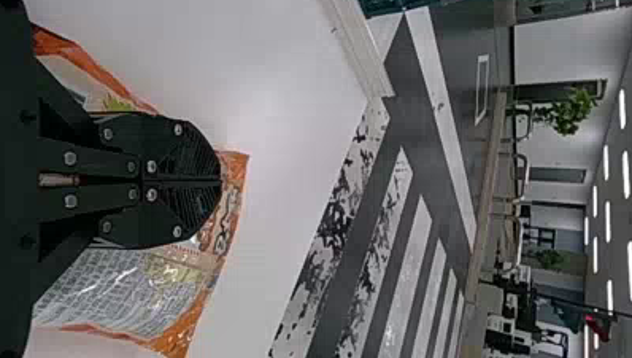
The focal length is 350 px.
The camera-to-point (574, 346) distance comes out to 10.9 m.
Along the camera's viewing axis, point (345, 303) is 2.2 m out.
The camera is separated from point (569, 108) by 7.0 m.
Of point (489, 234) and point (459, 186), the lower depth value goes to point (459, 186).
